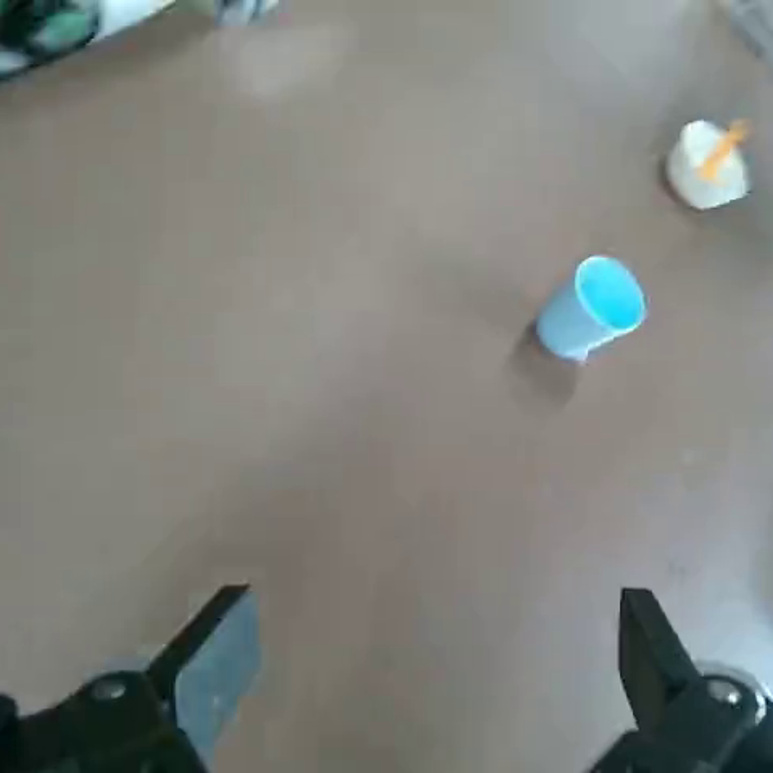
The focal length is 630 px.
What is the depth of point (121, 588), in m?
0.377
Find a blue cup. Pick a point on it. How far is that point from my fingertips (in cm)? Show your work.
Where the fingertips would meet: pixel (441, 598), depth ≈ 15.6 cm
Blue cup: pixel (598, 306), depth ≈ 59.8 cm
Forward = object depth − fingertip depth = 59.8 − 15.6 = 44.2 cm
Right of the fingertips ≈ 12.6 cm
Down from the fingertips ≈ -13.5 cm
Straight-line distance = √(forward² + right² + down²) = √(44.2² + 12.6² + (-13.5)²) = 47.9 cm
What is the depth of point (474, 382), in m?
0.563
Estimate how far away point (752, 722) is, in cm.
9.0
